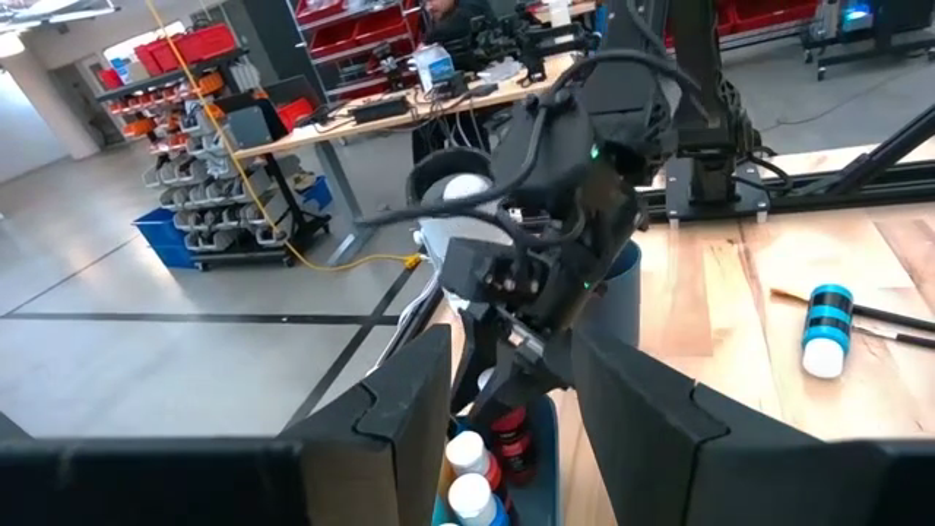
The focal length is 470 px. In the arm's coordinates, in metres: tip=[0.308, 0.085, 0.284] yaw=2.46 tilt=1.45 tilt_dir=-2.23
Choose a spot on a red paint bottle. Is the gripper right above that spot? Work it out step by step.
Red paint bottle: at (509, 437)
Going straight down, the gripper lands: below the picture
Offset right in the picture ≈ -0.036 m
Offset up in the picture ≈ 0.164 m
Picture right, in the arm's axes = (cos(yaw), sin(yaw)) = (cos(2.46), sin(2.46)) = (-0.777, 0.630)
Picture up, in the arm's axes = (-sin(yaw), cos(yaw)) = (-0.630, -0.777)
Move = offset right * picture right + offset up * picture up = -0.036 * (-0.777, 0.630) + 0.164 * (-0.630, -0.777) = (-0.075, -0.150) m
Target = tip + move = (0.308, 0.085) + (-0.075, -0.150) = (0.233, -0.065) m
Length of the move = sqrt((-0.075)^2 + (-0.150)^2) = 0.168 m
Lined up (within 0.02 m)? 0.168 >= 0.02, so no
